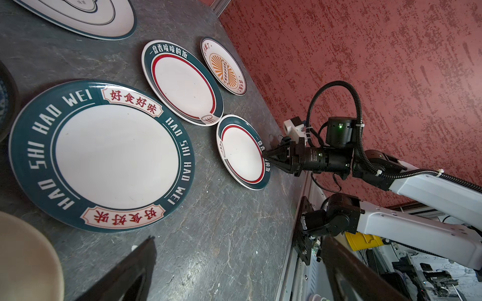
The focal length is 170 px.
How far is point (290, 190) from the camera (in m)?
0.531
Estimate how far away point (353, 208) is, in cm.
37.7
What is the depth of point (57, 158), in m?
0.165
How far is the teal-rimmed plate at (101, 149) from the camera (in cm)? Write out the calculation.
True size ≈ 17.0 cm
Edge pixels: (96, 231), (106, 81)
Size in pixels = √((106 - 96)² + (231 - 81)²) = 150 px
Distance = focal length × true size / size in pixels = 170 × 17.0 / 150 = 19.3 cm
